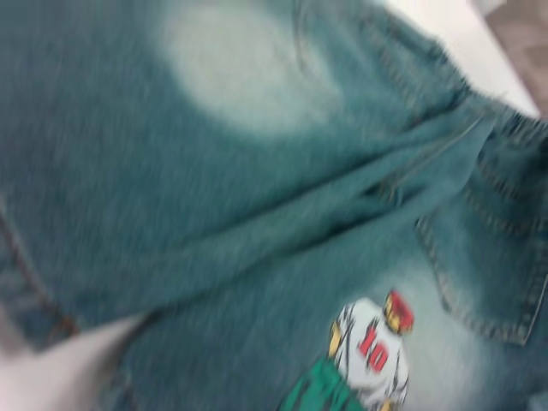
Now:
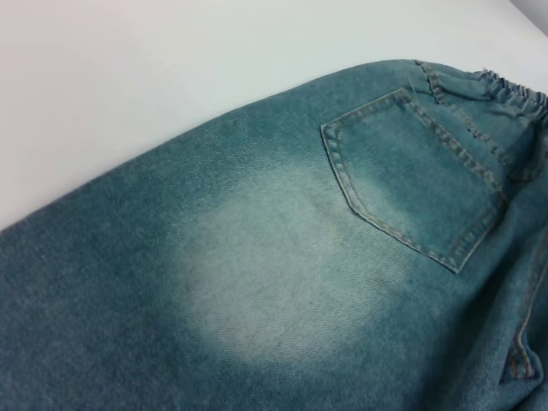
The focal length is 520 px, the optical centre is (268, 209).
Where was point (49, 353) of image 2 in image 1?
[122, 43]
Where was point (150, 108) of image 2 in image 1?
out of view
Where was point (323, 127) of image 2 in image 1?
out of view
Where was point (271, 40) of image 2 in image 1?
out of view
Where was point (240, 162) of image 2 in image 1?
out of view
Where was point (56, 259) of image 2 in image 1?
out of view
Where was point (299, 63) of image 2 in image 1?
out of view
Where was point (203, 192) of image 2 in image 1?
out of view
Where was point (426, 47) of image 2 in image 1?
out of view
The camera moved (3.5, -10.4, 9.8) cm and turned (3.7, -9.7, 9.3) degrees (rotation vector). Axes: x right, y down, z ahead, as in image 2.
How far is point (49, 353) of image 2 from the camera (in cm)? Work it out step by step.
In image 1: (122, 43)
Lens distortion: small
Corrected for the turn = (122, 43) rotated by (-3.7, 9.7, -9.3) degrees = (194, 102)
Shift in y = 102 - 353 = -251 px
Pixels from centre = 102 - 209 = -107 px
Depth = (focal length × move down - pixels from centre × move ahead) / shift = (520 × (-10.4) - (-107) × 9.8) / (-251) = (-5408 - (-1048.6)) / (-251) = -4359.4 / (-251) = 17.4 cm
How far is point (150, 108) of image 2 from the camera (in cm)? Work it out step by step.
In image 1: out of view, so can't triangulate
Depth by eye ≈ 26.9 cm
